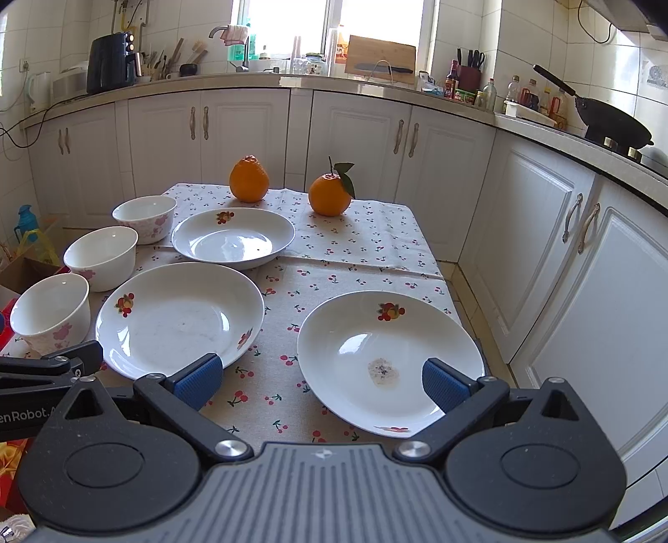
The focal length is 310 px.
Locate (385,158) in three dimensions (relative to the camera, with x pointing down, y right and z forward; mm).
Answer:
(-511, 243, 1151)

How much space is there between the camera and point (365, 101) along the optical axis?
1.017 meters

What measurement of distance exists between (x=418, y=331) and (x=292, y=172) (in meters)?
1.041

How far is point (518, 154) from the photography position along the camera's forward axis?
877mm

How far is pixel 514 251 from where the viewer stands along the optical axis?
92.5 centimetres

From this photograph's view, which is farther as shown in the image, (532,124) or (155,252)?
(532,124)

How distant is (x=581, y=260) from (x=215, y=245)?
2.742 feet

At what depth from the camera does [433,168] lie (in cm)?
115.3

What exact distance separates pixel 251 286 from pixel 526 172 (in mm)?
986

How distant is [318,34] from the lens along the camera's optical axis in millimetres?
1260

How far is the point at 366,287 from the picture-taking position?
0.415m

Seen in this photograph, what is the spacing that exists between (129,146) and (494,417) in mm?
1564

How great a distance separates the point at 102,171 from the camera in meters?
1.177

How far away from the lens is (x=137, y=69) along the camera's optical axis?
0.986 meters

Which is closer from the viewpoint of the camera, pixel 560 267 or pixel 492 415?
pixel 492 415

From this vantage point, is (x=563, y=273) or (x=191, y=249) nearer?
(x=191, y=249)

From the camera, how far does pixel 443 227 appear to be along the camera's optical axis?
1.306m

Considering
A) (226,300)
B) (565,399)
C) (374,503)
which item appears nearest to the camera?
(374,503)

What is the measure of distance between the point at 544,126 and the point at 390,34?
109.6 cm

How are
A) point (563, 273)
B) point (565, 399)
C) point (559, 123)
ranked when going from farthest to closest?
point (559, 123)
point (563, 273)
point (565, 399)

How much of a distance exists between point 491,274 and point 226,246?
1.010m

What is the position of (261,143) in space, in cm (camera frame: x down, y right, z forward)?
(-57.3, -25.0, 113.6)

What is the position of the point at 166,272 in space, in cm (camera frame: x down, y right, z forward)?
(-1.8, -19.1, 34.2)
